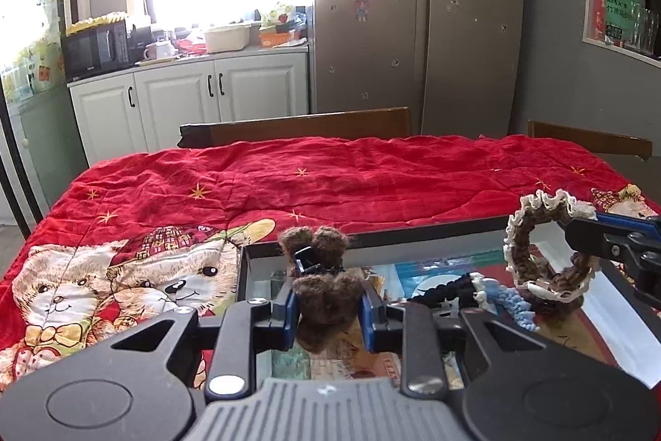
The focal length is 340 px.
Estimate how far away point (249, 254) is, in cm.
26.6
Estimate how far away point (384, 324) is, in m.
0.102
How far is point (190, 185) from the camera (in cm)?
40.9
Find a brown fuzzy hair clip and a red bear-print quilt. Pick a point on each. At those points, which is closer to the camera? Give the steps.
Brown fuzzy hair clip: at (327, 298), depth ≈ 13.4 cm
Red bear-print quilt: at (144, 236), depth ≈ 32.7 cm
Compare the depths: 13.4 < 32.7
Answer: brown fuzzy hair clip
